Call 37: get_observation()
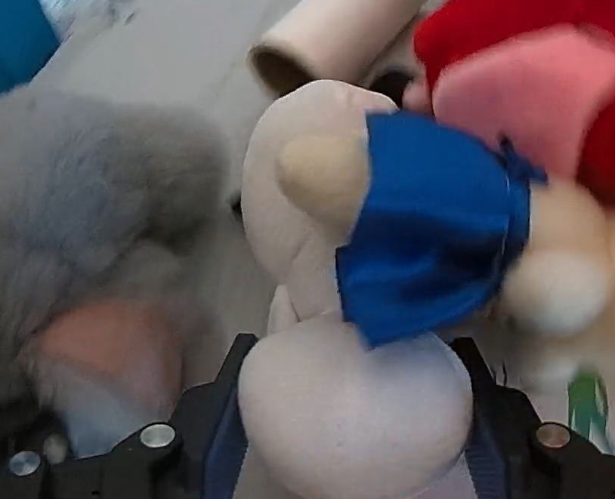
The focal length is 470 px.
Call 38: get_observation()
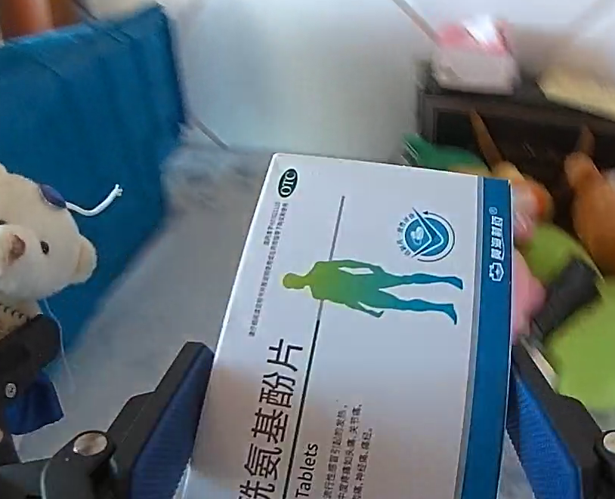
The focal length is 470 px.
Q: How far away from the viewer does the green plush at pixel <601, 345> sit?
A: Along the camera's viewing axis, the green plush at pixel <601, 345> is 32.0 cm out.
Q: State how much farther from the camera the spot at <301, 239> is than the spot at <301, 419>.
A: The additional distance from the camera to the spot at <301, 239>, beyond the spot at <301, 419>, is 2.0 cm.
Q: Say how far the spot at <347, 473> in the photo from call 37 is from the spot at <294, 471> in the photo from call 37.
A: Going straight from the spot at <347, 473> in the photo from call 37 to the spot at <294, 471> in the photo from call 37 covers 1.0 cm.
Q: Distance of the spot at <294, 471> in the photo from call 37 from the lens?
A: The spot at <294, 471> in the photo from call 37 sits 8.1 cm from the camera.
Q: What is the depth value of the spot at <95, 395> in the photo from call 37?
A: The z-distance from the camera to the spot at <95, 395> in the photo from call 37 is 11.9 cm.
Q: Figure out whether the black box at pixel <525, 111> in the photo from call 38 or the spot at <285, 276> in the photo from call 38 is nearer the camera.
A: Out of the spot at <285, 276> in the photo from call 38 and the black box at pixel <525, 111> in the photo from call 38, closest to the camera is the spot at <285, 276> in the photo from call 38.
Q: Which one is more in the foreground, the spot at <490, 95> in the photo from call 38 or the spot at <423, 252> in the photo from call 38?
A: Of the two, the spot at <490, 95> in the photo from call 38 and the spot at <423, 252> in the photo from call 38, the one nearest the camera is the spot at <423, 252> in the photo from call 38.
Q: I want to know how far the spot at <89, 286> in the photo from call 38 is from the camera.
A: The range from the camera to the spot at <89, 286> in the photo from call 38 is 49.8 cm.
